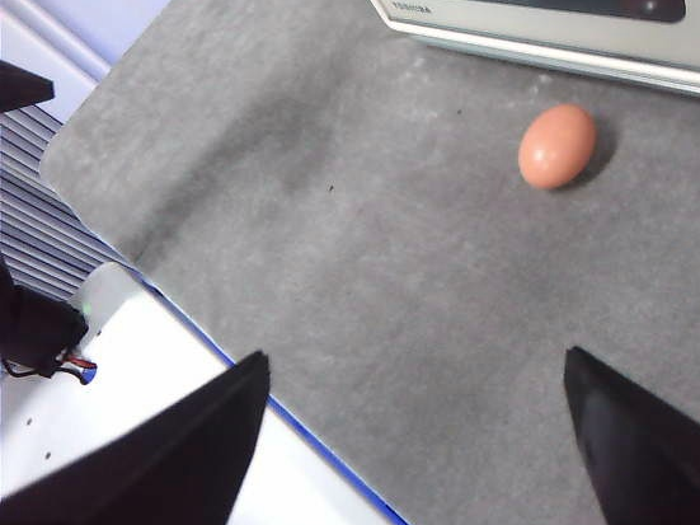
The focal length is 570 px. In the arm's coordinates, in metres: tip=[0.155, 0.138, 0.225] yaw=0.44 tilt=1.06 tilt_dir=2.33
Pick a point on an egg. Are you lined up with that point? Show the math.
Egg: at (558, 148)
Where the gripper would land, going straight down: (622, 512)
Gap right in the picture ~ 0.009 m (measured in the arm's xy plane; from this camera angle, the point appears left of the landing spot)
Gap up in the picture ~ 0.195 m
Picture right, in the arm's axes = (cos(yaw), sin(yaw)) = (cos(0.44), sin(0.44)) = (0.905, 0.426)
Picture up, in the arm's axes = (-sin(yaw), cos(yaw)) = (-0.426, 0.905)
Move = gap right * picture right + gap up * picture up = 0.009 * (0.905, 0.426) + 0.195 * (-0.426, 0.905) = (-0.075, 0.180) m
Goal = tip + move = (0.155, 0.138) + (-0.075, 0.180) = (0.080, 0.318) m
Distance to move = sqrt((-0.075)**2 + 0.180**2) = 0.195 m
Lined up (within 0.02 m)? 0.195 >= 0.02, so no
